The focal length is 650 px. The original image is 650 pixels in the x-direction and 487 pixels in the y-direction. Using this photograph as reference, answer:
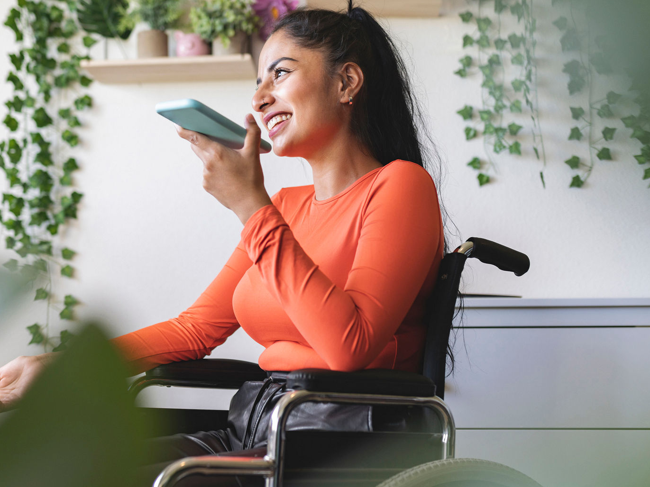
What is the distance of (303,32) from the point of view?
1183mm

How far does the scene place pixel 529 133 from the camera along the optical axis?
2.33 metres

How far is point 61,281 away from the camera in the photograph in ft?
7.78

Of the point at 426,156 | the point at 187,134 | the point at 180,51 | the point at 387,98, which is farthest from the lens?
the point at 180,51

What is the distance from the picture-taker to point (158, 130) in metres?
2.39

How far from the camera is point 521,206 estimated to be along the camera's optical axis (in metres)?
2.33

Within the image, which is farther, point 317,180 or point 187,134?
point 317,180

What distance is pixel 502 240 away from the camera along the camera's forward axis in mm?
2333

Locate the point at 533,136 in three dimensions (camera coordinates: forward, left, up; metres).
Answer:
(2.33, -0.73, 0.38)

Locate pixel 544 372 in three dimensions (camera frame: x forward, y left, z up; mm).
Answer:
(1772, -575, -338)

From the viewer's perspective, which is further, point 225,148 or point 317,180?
point 317,180

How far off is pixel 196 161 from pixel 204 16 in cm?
52

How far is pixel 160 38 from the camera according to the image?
226 cm

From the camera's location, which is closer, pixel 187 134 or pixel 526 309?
pixel 187 134

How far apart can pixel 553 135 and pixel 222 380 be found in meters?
1.68

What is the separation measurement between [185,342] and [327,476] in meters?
0.53

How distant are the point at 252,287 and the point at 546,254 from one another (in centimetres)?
148

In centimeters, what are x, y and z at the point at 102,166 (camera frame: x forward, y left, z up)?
(239, 84, 29)

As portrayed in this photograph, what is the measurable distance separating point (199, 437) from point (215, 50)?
5.18 ft

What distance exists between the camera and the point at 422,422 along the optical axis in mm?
888

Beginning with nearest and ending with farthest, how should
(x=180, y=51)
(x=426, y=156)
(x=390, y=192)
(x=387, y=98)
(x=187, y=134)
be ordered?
(x=187, y=134) < (x=390, y=192) < (x=387, y=98) < (x=426, y=156) < (x=180, y=51)

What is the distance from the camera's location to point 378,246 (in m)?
0.95

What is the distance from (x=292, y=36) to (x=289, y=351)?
0.58 meters
